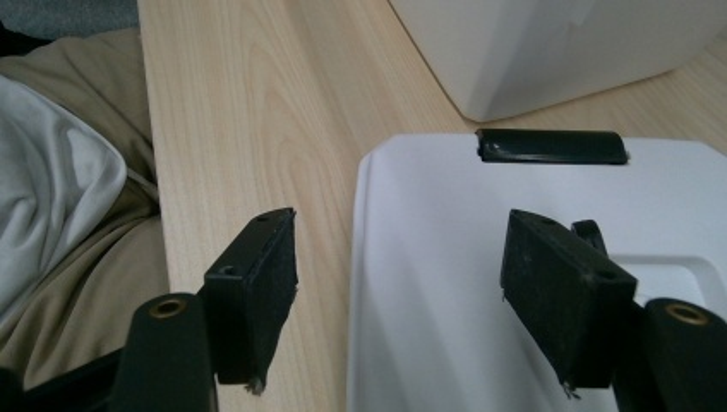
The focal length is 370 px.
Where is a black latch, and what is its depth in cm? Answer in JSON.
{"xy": [549, 146], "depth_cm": 16.7}
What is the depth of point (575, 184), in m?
0.16
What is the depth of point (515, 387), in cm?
12.8
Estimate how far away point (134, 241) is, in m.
0.28
